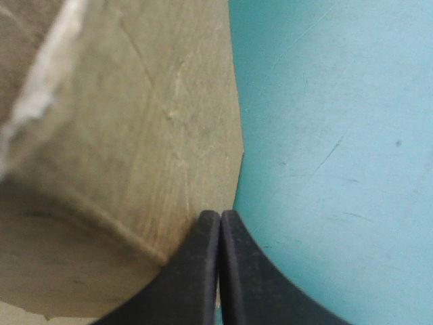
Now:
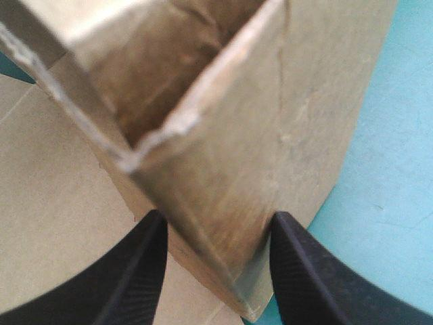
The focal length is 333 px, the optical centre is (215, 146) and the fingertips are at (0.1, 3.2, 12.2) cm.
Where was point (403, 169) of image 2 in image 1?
[298, 126]
